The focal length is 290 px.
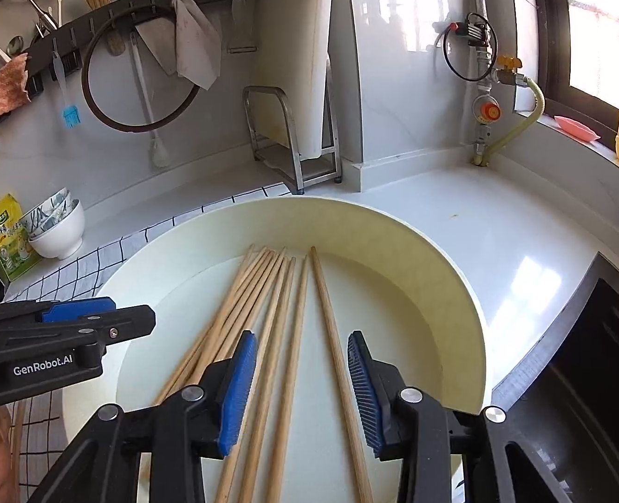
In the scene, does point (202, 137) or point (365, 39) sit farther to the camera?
point (202, 137)

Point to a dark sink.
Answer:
(601, 376)

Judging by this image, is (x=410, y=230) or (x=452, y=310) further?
(x=410, y=230)

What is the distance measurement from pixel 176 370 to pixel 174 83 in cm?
51.2

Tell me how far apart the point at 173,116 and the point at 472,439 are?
21.83 inches

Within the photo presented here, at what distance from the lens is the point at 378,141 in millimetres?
416

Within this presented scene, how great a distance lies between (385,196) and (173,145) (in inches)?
16.64

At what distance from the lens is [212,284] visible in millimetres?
270

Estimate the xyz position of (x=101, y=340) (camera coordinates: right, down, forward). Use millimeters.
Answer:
(-105, 43, 111)

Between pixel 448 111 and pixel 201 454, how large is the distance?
0.578m

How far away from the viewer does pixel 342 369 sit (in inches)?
7.32

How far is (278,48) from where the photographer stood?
13.99 inches

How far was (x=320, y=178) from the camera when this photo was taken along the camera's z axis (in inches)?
17.58

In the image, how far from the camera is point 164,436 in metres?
0.053

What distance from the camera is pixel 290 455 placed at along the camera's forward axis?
142 millimetres

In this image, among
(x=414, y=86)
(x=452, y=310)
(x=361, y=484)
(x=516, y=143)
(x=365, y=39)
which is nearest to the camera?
(x=361, y=484)

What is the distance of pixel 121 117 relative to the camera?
425 mm

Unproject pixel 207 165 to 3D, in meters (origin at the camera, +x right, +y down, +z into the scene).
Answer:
(-0.215, -0.186, 0.561)
